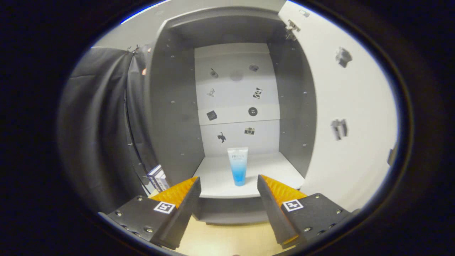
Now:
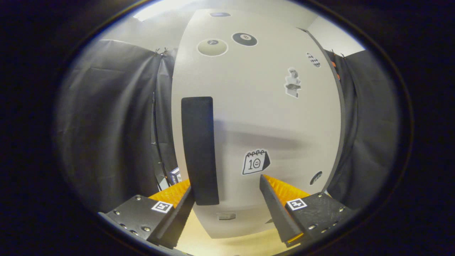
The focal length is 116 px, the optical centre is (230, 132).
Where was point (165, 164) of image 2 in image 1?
[145, 165]
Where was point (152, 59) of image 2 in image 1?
[123, 58]
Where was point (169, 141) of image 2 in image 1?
[144, 140]
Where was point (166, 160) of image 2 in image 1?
[145, 161]
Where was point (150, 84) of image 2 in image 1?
[121, 84]
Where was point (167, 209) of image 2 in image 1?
on the gripper
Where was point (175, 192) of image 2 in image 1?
on the gripper
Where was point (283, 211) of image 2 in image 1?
on the gripper
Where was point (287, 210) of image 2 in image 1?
on the gripper
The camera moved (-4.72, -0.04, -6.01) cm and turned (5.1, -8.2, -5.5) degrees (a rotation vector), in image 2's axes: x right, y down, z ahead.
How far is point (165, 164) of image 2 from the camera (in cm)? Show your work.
In image 1: (145, 165)
Lens distortion: too large to triangulate
Estimated depth ≈ 77.7 cm
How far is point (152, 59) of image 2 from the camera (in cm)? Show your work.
In image 1: (123, 58)
Lens distortion: too large to triangulate
Estimated depth ≈ 61.9 cm
